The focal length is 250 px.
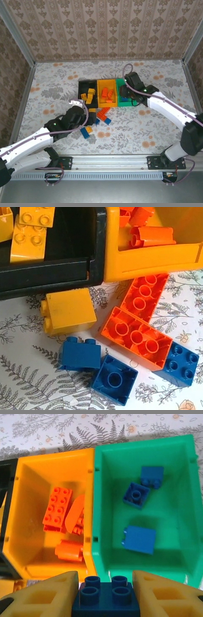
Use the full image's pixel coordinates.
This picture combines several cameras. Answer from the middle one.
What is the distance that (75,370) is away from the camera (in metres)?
0.224

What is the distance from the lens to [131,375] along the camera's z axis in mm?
218

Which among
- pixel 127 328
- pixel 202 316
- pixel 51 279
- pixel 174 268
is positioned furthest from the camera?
pixel 202 316

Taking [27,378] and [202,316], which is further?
[202,316]

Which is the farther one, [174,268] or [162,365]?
[174,268]

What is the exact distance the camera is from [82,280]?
0.219 m

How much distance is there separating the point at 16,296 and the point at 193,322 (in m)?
0.189

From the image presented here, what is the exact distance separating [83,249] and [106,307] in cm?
6.4

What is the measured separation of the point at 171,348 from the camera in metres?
0.238

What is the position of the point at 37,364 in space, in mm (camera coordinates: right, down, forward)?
(-57, 50, 217)

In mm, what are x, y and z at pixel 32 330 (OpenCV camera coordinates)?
(-64, 20, 226)

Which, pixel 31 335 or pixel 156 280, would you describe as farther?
pixel 156 280

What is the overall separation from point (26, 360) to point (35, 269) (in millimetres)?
81

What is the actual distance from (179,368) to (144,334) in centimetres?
4.2

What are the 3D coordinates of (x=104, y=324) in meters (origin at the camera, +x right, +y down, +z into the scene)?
(0.002, 0.015, 0.229)

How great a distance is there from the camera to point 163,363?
22.7 centimetres

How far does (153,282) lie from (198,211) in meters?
0.084

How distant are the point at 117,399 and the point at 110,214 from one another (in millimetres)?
151

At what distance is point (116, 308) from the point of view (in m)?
0.232

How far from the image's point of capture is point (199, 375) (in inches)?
10.20

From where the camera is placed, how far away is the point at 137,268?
23.6 centimetres

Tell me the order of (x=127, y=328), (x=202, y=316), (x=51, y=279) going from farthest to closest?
(x=202, y=316), (x=127, y=328), (x=51, y=279)

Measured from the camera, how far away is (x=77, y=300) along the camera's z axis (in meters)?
0.214
